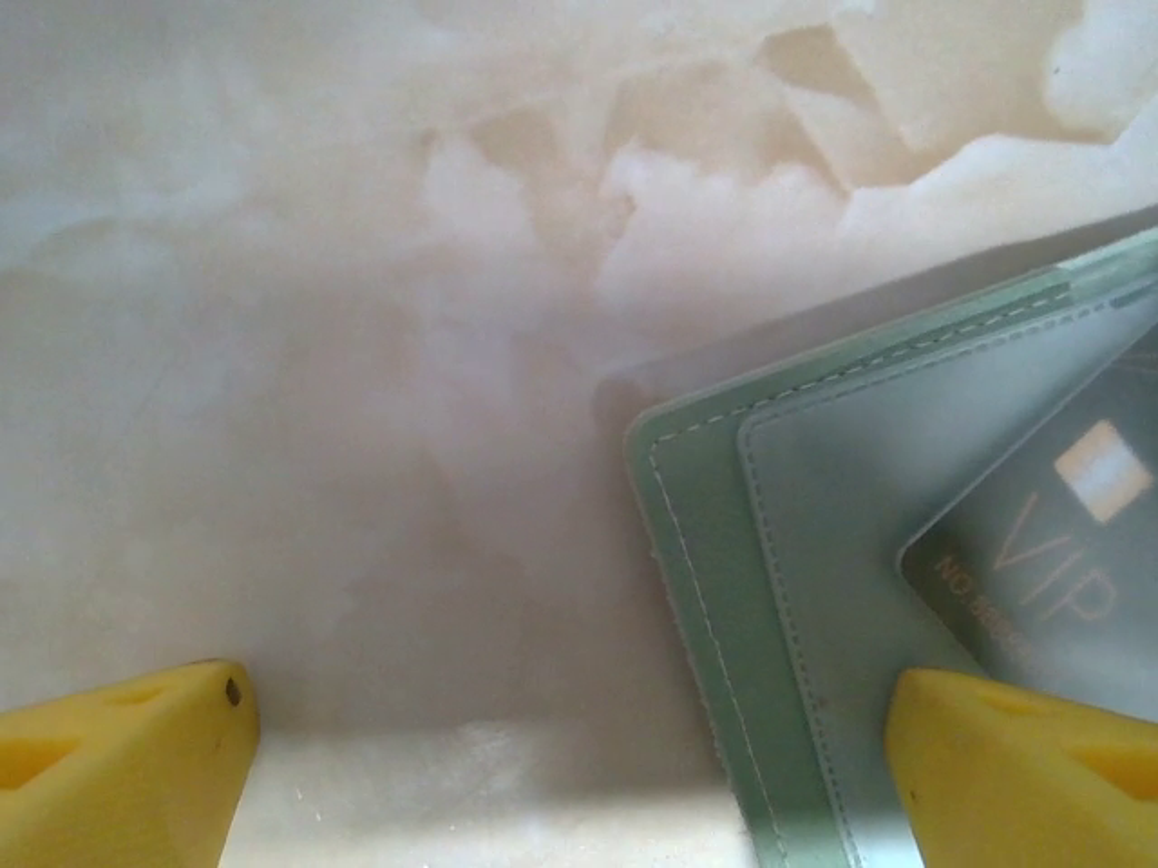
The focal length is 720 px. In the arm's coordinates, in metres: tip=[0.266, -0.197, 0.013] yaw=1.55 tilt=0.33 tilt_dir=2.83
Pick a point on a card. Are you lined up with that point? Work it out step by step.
Card: at (1068, 545)
Spot straight below the gripper: (571, 688)
Error right in the image ≈ 0.064 m
Error up in the image ≈ 0.021 m
Image right, in the arm's axes = (cos(yaw), sin(yaw)) = (cos(1.55), sin(1.55)) = (0.021, 1.000)
Image up, in the arm's axes = (-sin(yaw), cos(yaw)) = (-1.000, 0.021)
Move = error right * image right + error up * image up = 0.064 * (0.021, 1.000) + 0.021 * (-1.000, 0.021) = (-0.020, 0.064) m
New position = tip + move = (0.266, -0.197) + (-0.020, 0.064) = (0.246, -0.133) m
Length of the move = sqrt((-0.020)^2 + 0.064^2) = 0.067 m
Lined up (within 0.02 m)? 0.067 >= 0.02, so no
